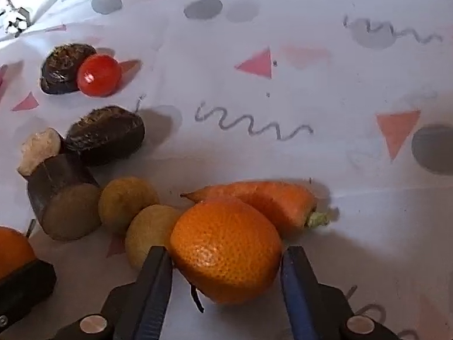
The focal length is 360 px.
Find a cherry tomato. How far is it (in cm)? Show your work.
Position in the image: (98, 74)
Edge pixels: (96, 96), (102, 54)
Span in pixels = √((102 − 96)² + (96 − 54)²) = 42 px
Real span ≈ 2.8 cm
Distance = focal length × real span / span in pixels = 360 × 2.8 / 42 = 24.0 cm
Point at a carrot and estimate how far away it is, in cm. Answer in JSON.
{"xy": [287, 204], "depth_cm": 13.1}
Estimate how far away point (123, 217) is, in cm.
14.5
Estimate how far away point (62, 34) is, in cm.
29.2
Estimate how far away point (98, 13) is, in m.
0.29
